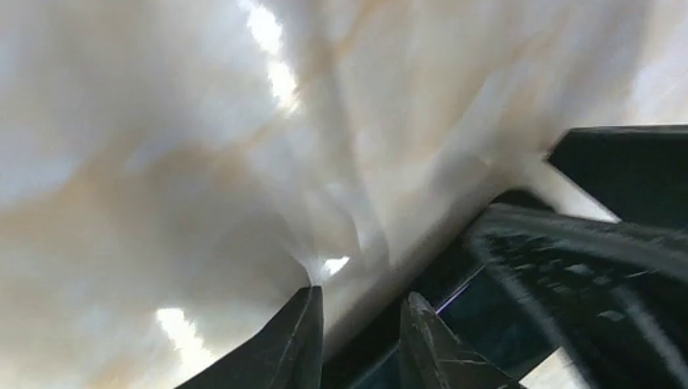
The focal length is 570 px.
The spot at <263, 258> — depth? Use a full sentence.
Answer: The spot at <263, 258> appears at a camera distance of 13.5cm.
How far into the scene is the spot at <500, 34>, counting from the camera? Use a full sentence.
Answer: Seen from the camera, the spot at <500, 34> lies at a depth of 13.8cm.
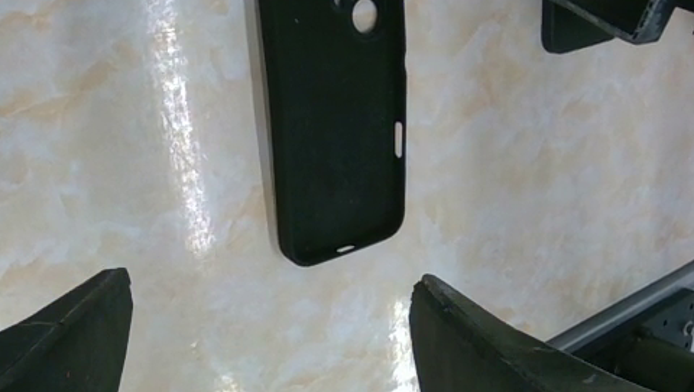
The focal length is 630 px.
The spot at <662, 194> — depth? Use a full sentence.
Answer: The spot at <662, 194> appears at a camera distance of 53.3cm.
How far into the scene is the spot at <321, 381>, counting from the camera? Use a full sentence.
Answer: Seen from the camera, the spot at <321, 381> lies at a depth of 36.0cm.
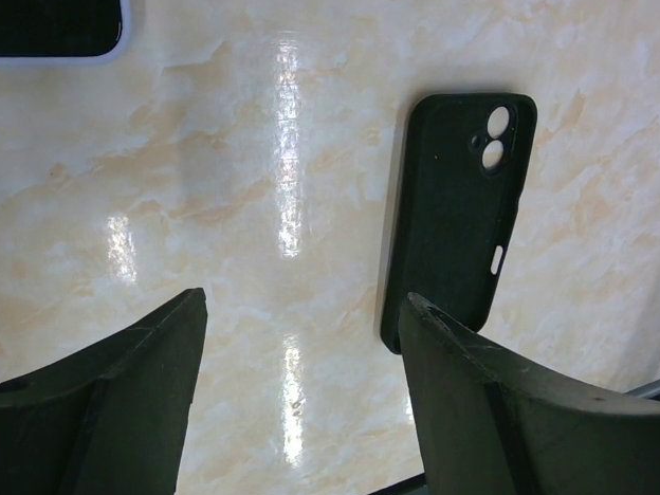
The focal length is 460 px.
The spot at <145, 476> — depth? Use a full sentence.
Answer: The spot at <145, 476> appears at a camera distance of 9.3cm.
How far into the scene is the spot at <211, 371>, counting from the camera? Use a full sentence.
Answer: Seen from the camera, the spot at <211, 371> lies at a depth of 23.8cm.
